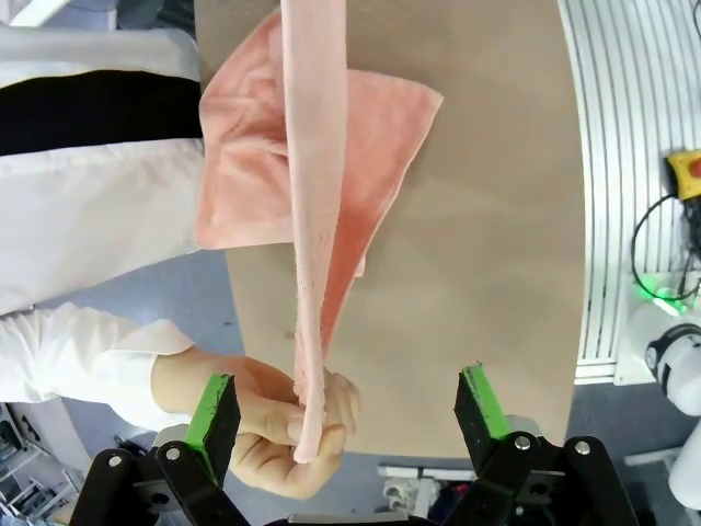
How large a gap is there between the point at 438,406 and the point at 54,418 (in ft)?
12.607

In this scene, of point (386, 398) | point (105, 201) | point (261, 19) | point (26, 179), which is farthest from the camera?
point (386, 398)

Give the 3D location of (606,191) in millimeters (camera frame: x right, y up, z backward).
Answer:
(466, 142, -608)

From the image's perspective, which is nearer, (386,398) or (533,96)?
(533,96)

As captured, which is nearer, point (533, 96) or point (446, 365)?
point (533, 96)

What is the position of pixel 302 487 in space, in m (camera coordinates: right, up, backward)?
(-0.031, -0.147, -0.241)

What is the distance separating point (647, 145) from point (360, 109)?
0.531 m

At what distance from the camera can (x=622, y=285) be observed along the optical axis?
0.639 m

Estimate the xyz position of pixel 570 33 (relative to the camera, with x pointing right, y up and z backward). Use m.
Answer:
(0.395, 0.422, -0.544)

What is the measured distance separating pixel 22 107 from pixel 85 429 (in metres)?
3.368

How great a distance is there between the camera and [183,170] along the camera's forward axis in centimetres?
60.0

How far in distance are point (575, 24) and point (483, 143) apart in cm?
33.9

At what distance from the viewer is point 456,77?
19.97 inches

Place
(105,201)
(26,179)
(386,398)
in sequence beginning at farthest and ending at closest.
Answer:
(386,398)
(105,201)
(26,179)

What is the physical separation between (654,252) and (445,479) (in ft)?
5.043

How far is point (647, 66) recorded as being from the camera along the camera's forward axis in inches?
20.16

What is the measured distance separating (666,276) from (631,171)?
21.9 cm

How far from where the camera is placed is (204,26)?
0.585 metres

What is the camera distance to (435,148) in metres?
0.545

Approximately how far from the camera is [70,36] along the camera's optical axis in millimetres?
395

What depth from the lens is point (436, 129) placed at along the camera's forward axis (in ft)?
1.762

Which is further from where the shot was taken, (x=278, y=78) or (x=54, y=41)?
(x=278, y=78)

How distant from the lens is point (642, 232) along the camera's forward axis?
60.3 centimetres
